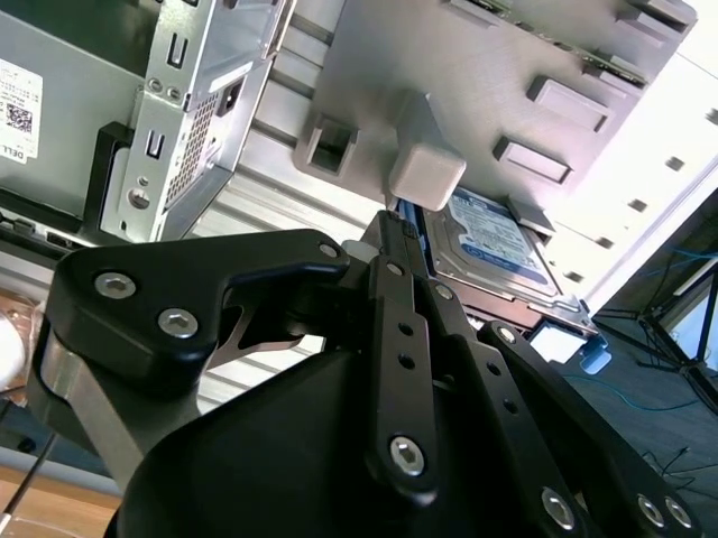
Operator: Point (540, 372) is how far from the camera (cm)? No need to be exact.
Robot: Depth: 11 centimetres.
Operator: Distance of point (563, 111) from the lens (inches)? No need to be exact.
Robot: Its depth is about 12 inches.
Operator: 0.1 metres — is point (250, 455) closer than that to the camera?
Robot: Yes
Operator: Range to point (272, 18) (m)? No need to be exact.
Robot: About 0.24 metres.
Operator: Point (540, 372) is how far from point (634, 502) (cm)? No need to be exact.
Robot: Just about 4 centimetres.
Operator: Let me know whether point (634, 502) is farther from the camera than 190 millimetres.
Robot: No
